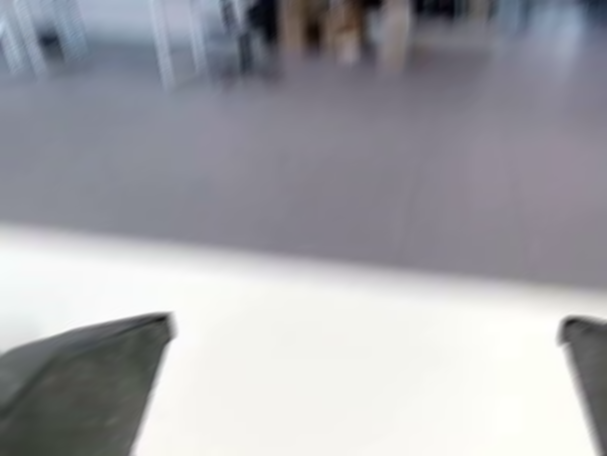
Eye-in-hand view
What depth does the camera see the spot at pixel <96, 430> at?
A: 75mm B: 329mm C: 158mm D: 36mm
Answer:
A: 75mm
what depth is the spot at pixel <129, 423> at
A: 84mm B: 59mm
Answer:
A: 84mm
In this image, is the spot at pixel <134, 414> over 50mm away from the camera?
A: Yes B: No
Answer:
A: Yes
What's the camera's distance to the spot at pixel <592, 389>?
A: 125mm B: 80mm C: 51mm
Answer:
B: 80mm
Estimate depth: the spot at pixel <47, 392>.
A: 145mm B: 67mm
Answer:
B: 67mm
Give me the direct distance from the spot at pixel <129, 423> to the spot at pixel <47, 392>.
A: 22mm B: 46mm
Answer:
A: 22mm
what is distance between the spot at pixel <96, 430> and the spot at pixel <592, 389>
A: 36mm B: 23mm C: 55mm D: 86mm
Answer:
D: 86mm
